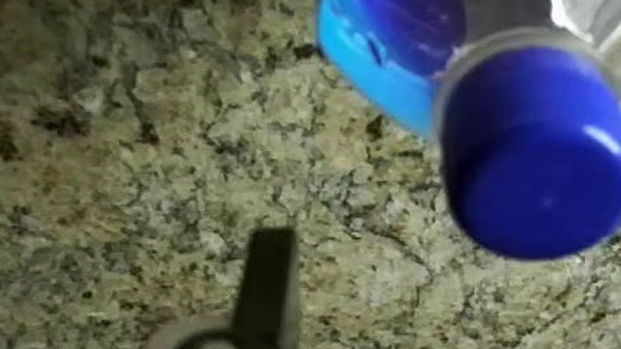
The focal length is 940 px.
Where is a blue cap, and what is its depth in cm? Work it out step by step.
Location: (541, 160)
Edge pixels: (510, 51), (564, 254)
Size in the image = √((564 − 510)² + (254 − 51)²) = 210 px
True size ≈ 3.3 cm
Distance from the camera = focal length × true size ÷ size in the image = 940 × 3.3 ÷ 210 = 14.8 cm
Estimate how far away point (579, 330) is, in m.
0.444
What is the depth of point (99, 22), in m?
0.329
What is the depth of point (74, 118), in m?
0.355
